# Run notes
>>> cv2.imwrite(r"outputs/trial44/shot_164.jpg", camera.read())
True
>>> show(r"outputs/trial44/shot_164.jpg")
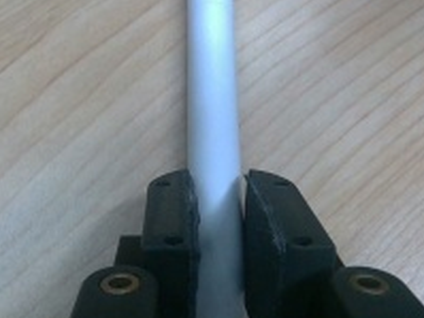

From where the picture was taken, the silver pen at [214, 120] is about 100 mm away.
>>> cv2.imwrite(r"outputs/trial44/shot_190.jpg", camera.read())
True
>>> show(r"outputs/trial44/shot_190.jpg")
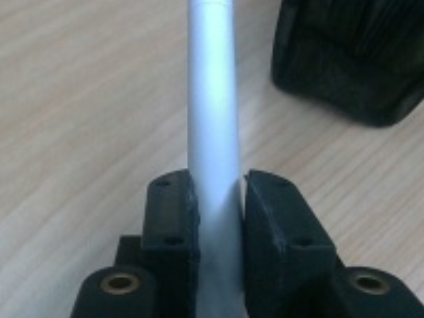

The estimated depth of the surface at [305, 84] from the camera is 194 mm.
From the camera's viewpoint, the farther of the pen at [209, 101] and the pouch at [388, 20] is the pouch.
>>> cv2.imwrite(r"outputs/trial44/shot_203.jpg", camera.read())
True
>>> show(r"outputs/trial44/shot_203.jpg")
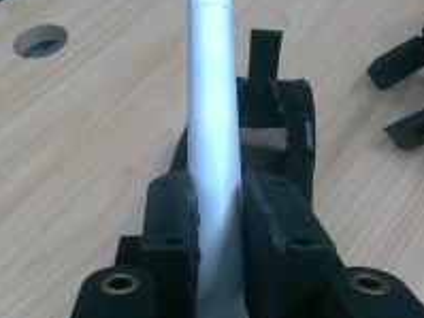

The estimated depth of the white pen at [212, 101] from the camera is 120 mm.
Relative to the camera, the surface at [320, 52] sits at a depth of 390 mm.
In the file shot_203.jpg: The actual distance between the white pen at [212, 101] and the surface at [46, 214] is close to 209 mm.
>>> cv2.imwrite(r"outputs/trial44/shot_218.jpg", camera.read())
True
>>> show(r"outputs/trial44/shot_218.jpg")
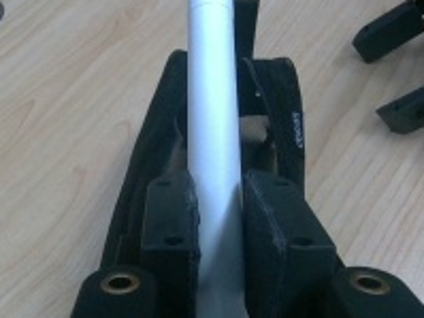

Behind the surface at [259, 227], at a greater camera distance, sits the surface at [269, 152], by 175 mm.
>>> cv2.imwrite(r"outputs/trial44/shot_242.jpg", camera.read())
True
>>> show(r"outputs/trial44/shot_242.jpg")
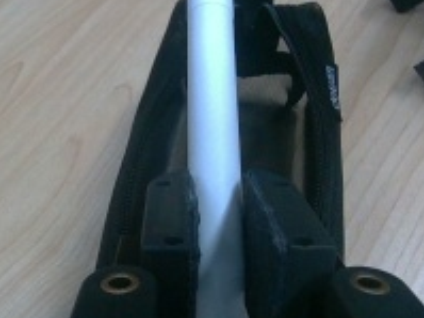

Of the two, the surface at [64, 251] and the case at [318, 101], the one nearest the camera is the case at [318, 101].
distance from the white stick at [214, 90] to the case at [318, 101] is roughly 50 mm
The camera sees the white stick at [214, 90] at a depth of 120 mm.
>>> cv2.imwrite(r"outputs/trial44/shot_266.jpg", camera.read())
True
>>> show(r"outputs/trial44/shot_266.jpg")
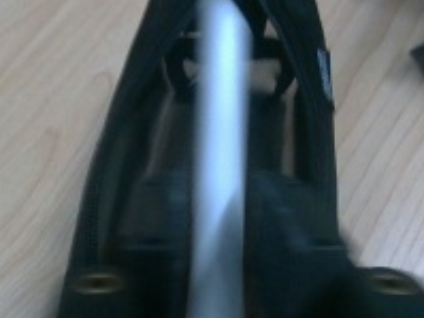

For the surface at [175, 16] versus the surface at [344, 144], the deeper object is the surface at [344, 144].
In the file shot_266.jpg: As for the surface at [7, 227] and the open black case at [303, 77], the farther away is the surface at [7, 227].
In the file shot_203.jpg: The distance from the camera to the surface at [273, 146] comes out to 325 mm.
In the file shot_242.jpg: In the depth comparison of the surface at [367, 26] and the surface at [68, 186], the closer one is the surface at [68, 186].
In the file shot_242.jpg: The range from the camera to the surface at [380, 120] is 239 mm.
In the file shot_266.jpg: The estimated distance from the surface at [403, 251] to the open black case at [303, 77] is 90 mm.
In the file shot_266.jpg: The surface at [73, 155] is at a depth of 210 mm.
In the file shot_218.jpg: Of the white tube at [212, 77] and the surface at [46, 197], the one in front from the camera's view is the white tube at [212, 77].
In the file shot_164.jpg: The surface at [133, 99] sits 126 mm from the camera.
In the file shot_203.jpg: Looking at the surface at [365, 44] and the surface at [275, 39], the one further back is the surface at [365, 44].
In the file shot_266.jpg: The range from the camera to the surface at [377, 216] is 198 mm.
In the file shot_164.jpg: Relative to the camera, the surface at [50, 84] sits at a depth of 126 mm.
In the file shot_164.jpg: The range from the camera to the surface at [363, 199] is 119 mm.
